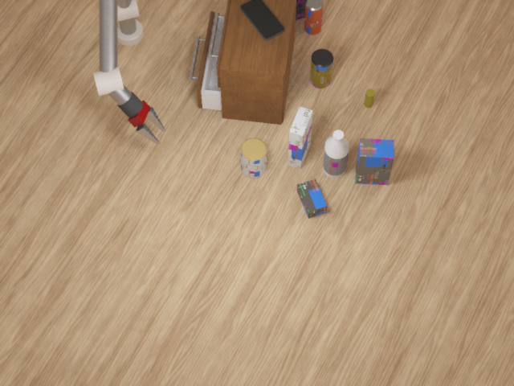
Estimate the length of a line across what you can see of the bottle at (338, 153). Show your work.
Actual size ≈ 6.3 cm
Endpoints: (325, 152), (347, 155)
Apparent size = sqrt((347 - 325)^2 + (155 - 152)^2) = 22 px
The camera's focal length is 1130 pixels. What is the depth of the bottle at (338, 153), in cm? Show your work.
Distance from the camera = focal length * actual size / apparent size = 1130 * 6.3 / 22 = 323.6 cm
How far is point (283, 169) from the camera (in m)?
3.295
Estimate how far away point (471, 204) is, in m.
3.240
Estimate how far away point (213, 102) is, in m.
3.340
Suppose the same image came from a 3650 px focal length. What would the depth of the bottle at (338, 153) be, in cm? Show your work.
Distance from the camera = focal length * actual size / apparent size = 3650 * 6.3 / 22 = 1045.2 cm
